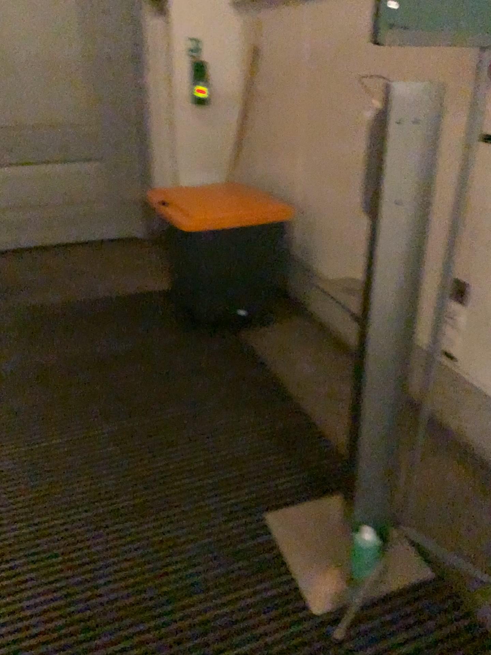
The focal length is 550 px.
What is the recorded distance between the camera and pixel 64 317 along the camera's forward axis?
315 cm

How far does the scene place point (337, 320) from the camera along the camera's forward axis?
279cm

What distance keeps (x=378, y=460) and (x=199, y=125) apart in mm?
2947

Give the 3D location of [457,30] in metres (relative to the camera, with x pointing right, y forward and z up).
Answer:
(0.40, 1.03, 0.54)

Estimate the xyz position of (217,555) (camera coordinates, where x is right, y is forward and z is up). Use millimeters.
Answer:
(-83, 1680, -719)

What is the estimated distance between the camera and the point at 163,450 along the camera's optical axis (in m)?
2.11

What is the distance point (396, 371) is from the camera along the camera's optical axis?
148 cm

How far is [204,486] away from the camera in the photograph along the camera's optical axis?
76.6 inches

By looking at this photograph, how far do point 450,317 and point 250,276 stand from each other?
1.25m

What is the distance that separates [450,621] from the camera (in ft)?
4.90

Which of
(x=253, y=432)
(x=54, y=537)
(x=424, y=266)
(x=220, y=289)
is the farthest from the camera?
(x=220, y=289)

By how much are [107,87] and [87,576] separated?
12.0ft

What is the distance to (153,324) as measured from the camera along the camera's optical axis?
3.08 meters

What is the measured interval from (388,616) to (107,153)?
12.8 ft

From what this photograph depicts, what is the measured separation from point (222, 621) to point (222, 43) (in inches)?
129

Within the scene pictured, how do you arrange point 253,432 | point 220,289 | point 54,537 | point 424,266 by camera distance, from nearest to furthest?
point 54,537 → point 424,266 → point 253,432 → point 220,289

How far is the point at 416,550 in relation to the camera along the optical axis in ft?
5.61

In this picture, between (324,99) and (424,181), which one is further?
(324,99)

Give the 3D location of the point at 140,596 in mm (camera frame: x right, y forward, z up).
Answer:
(-292, 1545, -776)

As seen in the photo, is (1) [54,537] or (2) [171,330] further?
(2) [171,330]

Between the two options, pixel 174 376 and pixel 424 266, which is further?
pixel 174 376

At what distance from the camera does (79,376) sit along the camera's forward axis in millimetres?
2584

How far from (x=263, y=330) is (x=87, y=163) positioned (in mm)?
2303
